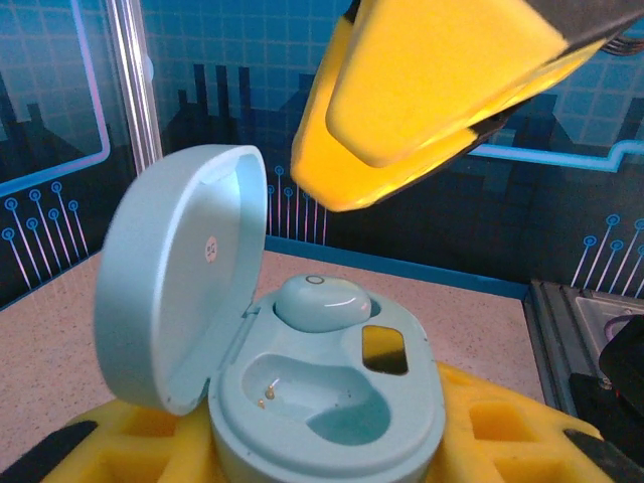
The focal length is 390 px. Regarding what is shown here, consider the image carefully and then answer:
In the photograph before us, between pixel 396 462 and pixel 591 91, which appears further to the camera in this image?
pixel 591 91

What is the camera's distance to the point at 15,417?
1.291 ft

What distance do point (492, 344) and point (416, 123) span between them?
51.4 centimetres

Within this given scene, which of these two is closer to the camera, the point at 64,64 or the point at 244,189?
the point at 244,189

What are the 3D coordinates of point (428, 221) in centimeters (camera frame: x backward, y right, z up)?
(-66.3, 18.0, 3.2)

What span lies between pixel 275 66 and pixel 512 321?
53.2 cm

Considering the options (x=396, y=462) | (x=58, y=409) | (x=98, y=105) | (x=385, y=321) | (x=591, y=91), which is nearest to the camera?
(x=396, y=462)

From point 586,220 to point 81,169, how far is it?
80.6 centimetres

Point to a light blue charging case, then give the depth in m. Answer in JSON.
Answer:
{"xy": [332, 404], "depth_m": 0.067}

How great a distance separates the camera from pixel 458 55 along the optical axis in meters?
0.066

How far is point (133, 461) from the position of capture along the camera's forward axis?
0.180 feet

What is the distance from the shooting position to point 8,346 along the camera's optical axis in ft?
1.566

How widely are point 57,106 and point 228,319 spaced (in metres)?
0.670

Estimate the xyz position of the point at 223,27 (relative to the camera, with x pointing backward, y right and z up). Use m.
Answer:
(-0.624, -0.157, 0.342)

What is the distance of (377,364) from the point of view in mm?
71

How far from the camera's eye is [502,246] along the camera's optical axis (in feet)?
2.101

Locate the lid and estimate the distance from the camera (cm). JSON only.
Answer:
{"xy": [182, 273], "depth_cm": 6.7}

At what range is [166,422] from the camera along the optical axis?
0.065m

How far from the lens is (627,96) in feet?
1.660
